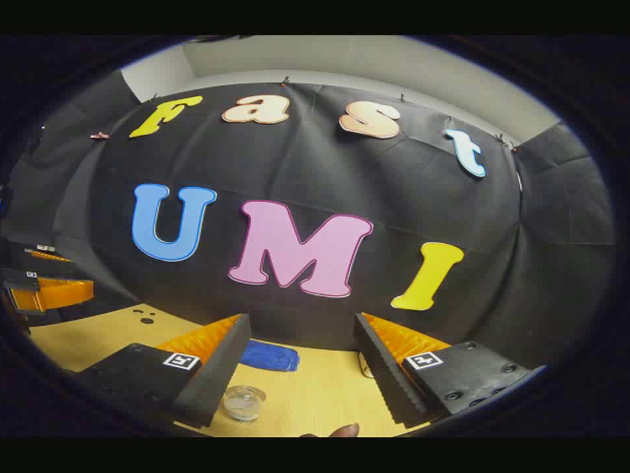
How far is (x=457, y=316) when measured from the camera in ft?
2.06

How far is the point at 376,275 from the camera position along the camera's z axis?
0.60 metres

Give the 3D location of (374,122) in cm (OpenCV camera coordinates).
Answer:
(20.8, -44.3, 53.3)

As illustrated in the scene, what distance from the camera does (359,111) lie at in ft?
1.73

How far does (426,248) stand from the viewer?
577 mm

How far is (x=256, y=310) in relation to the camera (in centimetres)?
60.6

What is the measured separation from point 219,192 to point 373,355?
61.0cm

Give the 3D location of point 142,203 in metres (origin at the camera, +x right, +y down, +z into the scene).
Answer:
(-0.618, -0.156, 0.488)

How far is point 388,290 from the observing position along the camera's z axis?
1.983ft

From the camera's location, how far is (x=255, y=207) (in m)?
0.55

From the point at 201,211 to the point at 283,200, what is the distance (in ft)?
0.87

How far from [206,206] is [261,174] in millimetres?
208

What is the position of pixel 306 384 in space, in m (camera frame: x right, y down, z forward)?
(-0.015, 0.524, 0.450)

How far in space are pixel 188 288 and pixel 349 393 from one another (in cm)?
69.5

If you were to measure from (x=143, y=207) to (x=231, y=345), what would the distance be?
0.73 metres

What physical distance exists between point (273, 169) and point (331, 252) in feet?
1.06

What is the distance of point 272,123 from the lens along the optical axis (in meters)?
0.54

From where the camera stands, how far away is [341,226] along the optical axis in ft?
1.85
